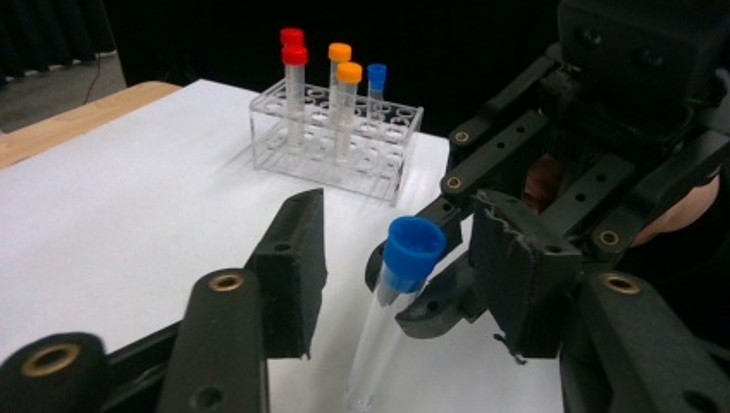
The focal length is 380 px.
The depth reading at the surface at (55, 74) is 196 cm.
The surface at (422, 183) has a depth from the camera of 40 cm.
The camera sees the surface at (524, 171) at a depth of 15 cm.
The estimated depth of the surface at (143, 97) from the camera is 54 cm.
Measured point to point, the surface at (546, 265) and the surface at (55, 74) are 261 cm apart.
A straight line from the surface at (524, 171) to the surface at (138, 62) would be 153 cm long.
